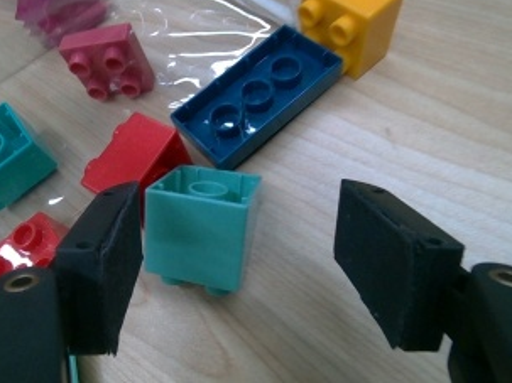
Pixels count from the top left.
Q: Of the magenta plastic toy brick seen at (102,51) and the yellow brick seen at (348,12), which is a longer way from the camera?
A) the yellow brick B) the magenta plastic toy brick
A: B
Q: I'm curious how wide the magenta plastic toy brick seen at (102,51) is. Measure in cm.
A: 2.9 centimetres
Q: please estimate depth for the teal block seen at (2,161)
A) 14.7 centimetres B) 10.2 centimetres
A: A
